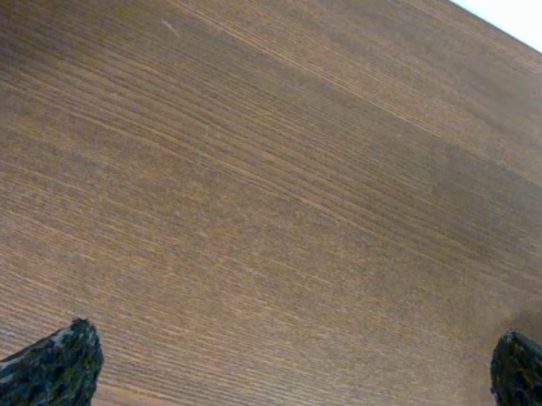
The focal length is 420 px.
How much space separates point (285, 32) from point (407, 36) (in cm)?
11.5

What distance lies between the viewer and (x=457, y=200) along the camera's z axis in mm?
333

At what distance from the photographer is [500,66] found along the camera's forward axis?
38.6 cm

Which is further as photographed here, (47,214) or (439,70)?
(439,70)

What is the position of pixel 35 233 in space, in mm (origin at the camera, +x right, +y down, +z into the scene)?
(-136, 18, 254)

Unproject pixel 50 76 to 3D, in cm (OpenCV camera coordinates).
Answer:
(-14.1, -8.2, 28.1)

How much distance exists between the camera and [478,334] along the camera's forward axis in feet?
1.002

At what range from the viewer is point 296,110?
318mm

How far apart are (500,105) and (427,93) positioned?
0.079 m

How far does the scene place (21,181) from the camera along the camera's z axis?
0.852 ft

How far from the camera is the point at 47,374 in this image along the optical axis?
0.078 m

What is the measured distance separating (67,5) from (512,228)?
1.249 feet

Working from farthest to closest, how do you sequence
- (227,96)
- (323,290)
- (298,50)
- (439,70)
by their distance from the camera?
(439,70), (298,50), (227,96), (323,290)

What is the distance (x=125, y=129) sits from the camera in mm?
283

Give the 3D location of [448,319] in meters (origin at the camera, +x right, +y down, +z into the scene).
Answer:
(0.133, 0.087, 0.303)

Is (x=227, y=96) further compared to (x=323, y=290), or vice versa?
(x=227, y=96)

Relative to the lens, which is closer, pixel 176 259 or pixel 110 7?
pixel 176 259

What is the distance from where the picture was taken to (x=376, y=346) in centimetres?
28.5

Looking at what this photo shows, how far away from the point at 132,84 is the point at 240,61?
80 mm

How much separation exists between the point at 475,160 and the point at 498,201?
0.133 feet

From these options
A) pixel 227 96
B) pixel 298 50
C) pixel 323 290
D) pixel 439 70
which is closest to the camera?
pixel 323 290

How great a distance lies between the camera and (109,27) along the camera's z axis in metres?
0.299

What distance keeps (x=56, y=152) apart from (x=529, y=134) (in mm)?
390
